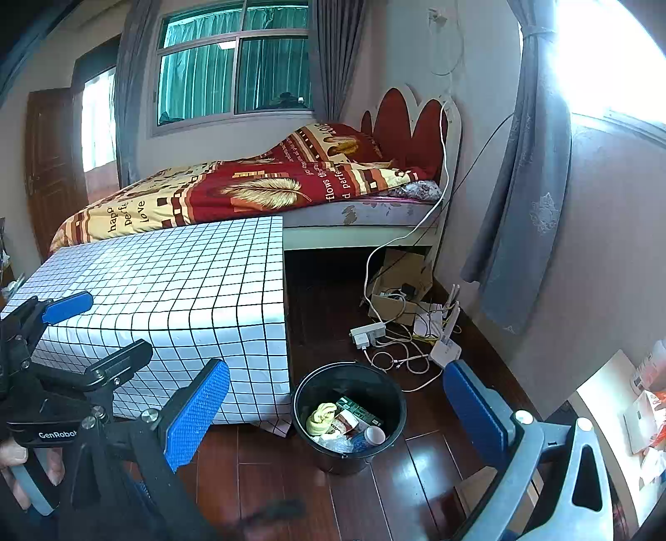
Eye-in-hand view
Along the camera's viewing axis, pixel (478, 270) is 73 centimetres out.
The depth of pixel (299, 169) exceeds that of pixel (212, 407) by 106 centimetres.
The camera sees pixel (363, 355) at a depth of 91 centimetres.
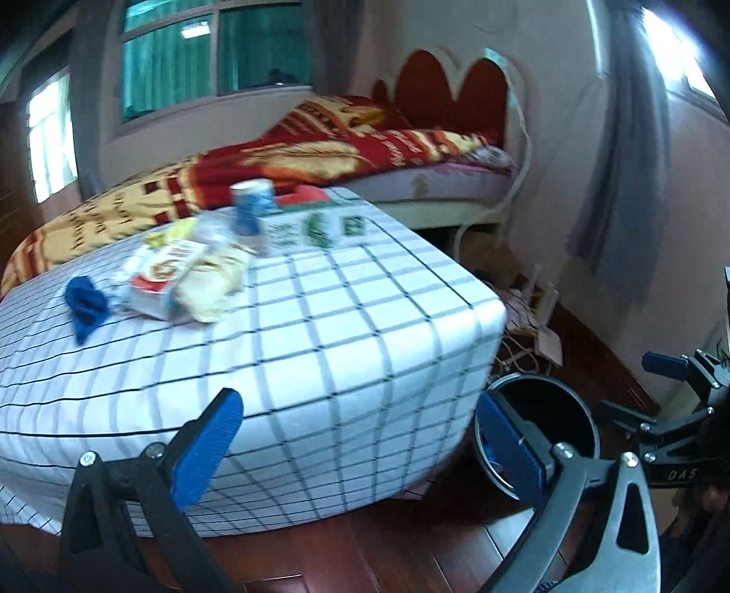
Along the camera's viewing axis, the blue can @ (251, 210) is 33 centimetres out.
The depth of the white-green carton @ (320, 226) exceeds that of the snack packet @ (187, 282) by 10 centimetres.
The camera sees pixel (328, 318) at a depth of 23 centimetres.
